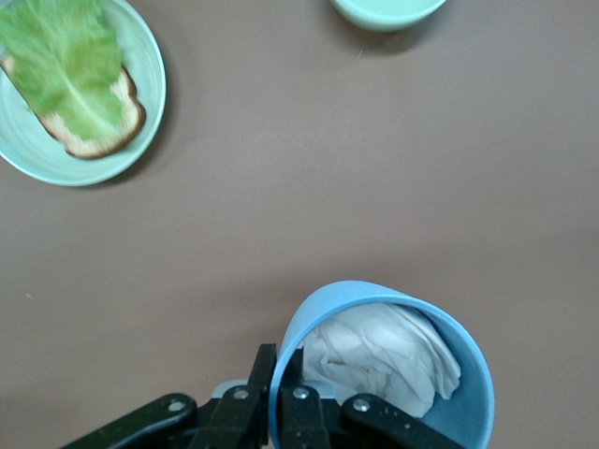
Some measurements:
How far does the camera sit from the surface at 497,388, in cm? The surface at 497,388 sits about 39.8 centimetres away.
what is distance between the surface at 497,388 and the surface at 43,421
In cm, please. Best guess: 51.8 centimetres.
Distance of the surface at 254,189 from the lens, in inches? 15.3 inches or so.
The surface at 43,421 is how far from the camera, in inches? Approximately 16.4 inches.
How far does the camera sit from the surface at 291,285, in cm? Roughly 39.5 centimetres.
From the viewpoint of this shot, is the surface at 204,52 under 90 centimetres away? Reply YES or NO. YES
